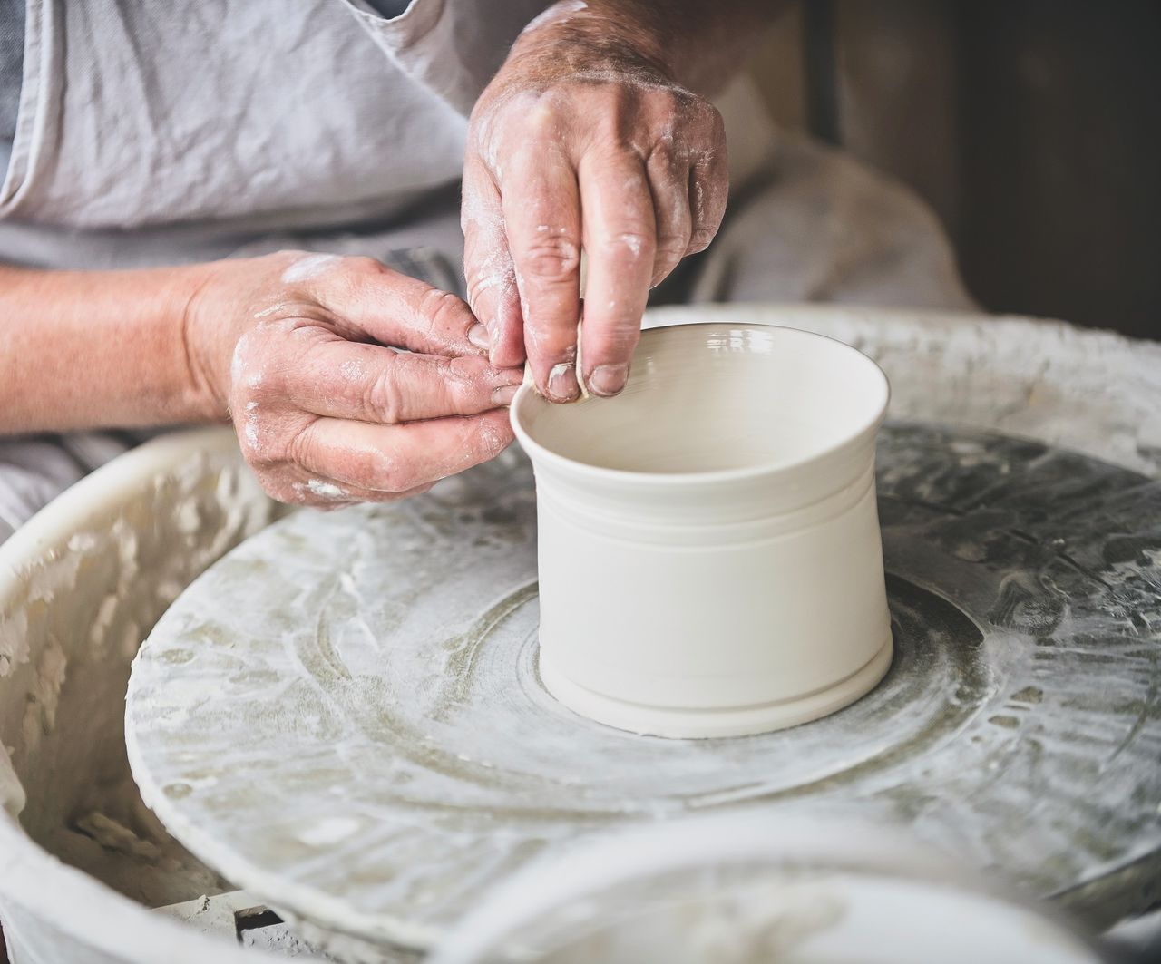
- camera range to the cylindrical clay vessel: 61 cm
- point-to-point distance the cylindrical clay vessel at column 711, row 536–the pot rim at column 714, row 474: 3 cm
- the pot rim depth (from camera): 59 cm
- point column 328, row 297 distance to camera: 75 cm
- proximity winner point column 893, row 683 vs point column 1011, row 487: point column 893, row 683
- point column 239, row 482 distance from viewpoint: 88 cm
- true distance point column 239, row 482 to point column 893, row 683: 37 cm
